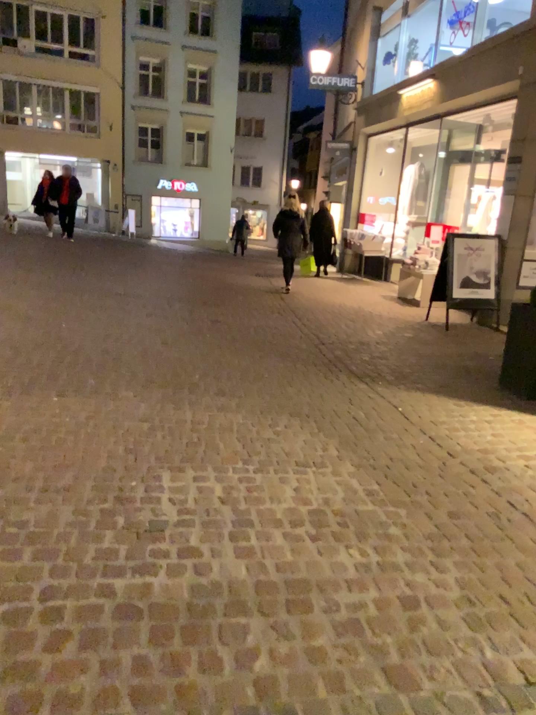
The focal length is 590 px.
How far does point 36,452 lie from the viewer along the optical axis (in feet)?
9.43

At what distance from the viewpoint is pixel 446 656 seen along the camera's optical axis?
1.83 metres

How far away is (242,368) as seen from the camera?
4.68 meters

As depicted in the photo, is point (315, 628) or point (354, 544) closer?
point (315, 628)

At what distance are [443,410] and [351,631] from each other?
2.48 meters

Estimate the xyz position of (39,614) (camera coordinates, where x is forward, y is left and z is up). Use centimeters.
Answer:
(182, 70, -82)

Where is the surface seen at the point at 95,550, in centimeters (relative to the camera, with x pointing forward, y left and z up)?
(216, 63, -74)

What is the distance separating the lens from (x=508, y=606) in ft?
6.92

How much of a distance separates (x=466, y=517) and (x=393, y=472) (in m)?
0.48

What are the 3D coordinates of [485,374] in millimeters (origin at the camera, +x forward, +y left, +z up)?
(4949, -1841, -207)

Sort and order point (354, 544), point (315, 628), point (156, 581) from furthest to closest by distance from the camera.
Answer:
1. point (354, 544)
2. point (156, 581)
3. point (315, 628)

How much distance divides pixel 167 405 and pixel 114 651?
2.09m

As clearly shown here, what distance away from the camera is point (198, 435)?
3.33m

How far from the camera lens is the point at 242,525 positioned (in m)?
2.44

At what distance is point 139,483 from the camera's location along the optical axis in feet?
8.85

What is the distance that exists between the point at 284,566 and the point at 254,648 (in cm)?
43

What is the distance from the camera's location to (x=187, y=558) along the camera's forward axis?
7.13ft

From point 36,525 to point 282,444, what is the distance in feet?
4.77

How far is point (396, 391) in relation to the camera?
451 cm

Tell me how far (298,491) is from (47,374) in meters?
2.07

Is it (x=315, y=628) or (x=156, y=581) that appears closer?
(x=315, y=628)

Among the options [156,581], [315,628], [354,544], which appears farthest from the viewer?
[354,544]
